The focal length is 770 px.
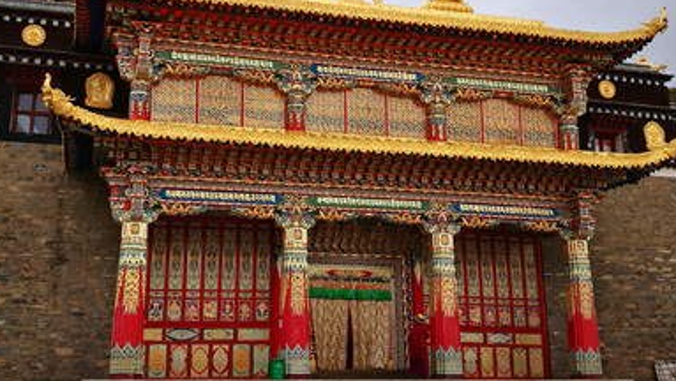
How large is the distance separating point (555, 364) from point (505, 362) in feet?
4.50

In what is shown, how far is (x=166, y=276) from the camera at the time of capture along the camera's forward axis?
17.6 metres

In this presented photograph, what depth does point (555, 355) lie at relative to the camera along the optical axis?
64.9 feet

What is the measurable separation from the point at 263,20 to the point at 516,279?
9.14 meters

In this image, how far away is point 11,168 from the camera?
724 inches

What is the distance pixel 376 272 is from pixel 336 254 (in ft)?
3.72

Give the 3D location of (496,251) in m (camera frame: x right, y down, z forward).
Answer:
(4.08, 1.55, 19.98)

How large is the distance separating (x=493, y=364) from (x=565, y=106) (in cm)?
682

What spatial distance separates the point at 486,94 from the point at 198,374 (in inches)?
389

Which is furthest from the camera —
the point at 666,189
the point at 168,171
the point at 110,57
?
the point at 666,189

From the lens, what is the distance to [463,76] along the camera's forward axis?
19.7 m

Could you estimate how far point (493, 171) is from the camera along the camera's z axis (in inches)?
716

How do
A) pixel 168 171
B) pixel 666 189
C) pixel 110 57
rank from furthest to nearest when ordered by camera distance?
1. pixel 666 189
2. pixel 110 57
3. pixel 168 171

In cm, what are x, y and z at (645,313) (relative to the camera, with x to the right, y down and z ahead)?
(846, 336, 2163)

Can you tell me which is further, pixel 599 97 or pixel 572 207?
pixel 599 97

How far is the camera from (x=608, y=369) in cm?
2098

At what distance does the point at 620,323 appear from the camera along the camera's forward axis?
21.4 m

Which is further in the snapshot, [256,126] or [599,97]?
[599,97]

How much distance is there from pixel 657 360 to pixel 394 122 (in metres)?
9.90

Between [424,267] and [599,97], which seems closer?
[424,267]

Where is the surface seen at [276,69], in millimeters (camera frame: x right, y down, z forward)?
(-1495, -2927, 18445)

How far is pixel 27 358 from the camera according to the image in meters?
17.4

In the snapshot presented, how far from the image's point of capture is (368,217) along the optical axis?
17761 millimetres
